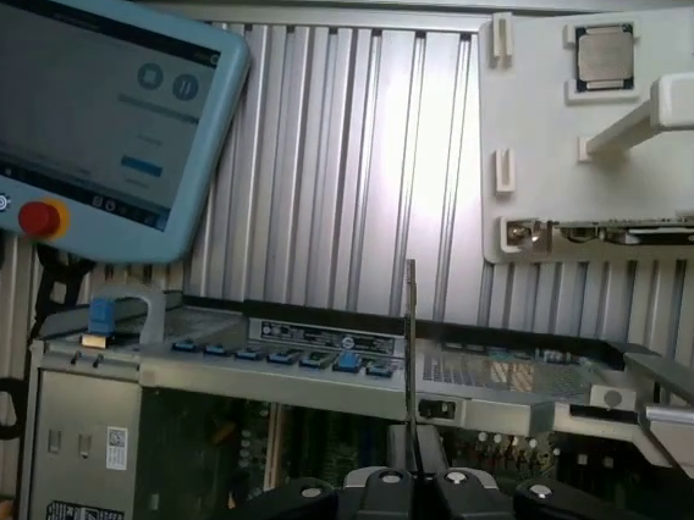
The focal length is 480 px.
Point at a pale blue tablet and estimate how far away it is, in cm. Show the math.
Location: (99, 109)
Endpoints: (51, 245), (123, 0)
Size in pixels = sqrt((123 - 51)**2 + (245 - 0)**2) = 255 px
Real size ~ 22.6 cm
Distance from the camera = focal length * real size / size in pixels = 480 * 22.6 / 255 = 42.5 cm
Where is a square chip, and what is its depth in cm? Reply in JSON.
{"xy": [605, 53], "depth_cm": 38.9}
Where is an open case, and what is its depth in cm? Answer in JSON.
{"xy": [354, 341], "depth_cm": 42.0}
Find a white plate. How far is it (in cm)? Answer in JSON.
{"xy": [538, 145], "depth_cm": 40.8}
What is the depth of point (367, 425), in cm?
41.8
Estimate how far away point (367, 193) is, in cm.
43.3
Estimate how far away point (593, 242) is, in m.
0.399
